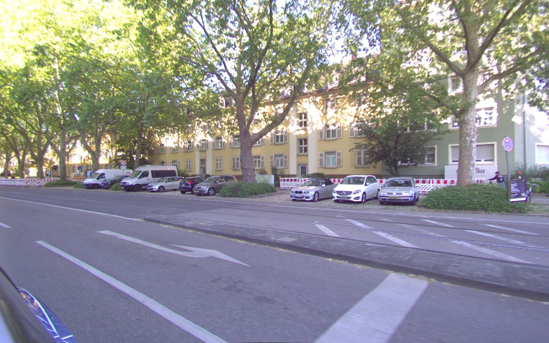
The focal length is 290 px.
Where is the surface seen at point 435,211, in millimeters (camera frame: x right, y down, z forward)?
(7289, 1774, 12552)

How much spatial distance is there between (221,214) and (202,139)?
33.3m

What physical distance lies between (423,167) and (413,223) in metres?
18.8

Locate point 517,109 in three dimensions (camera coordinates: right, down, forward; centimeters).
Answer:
(1866, -446, 2152)

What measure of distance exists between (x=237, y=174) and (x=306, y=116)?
12418 mm

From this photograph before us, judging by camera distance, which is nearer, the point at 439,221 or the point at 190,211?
the point at 439,221

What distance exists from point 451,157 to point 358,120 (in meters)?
8.36

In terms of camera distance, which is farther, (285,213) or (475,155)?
(475,155)

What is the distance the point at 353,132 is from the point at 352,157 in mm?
2479

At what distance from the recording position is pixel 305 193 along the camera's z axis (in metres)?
17.0

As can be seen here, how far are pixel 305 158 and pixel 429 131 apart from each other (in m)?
12.4

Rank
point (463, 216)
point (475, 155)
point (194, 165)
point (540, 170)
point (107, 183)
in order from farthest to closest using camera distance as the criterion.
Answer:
point (194, 165) → point (107, 183) → point (540, 170) → point (475, 155) → point (463, 216)

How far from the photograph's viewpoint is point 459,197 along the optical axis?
12.8 metres

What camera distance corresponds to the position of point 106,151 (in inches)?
2327

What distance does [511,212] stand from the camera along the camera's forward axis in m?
11.6

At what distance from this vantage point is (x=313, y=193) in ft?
55.9

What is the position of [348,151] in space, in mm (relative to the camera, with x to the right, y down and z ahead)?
(8064, -1951, 29471)

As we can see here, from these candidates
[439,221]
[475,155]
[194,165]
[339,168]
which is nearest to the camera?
[439,221]

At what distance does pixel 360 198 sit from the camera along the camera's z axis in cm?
1570

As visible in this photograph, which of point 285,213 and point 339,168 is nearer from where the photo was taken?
point 285,213

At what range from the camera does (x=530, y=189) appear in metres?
12.2

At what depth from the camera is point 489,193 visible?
1257 cm

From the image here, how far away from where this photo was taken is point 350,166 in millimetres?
29252
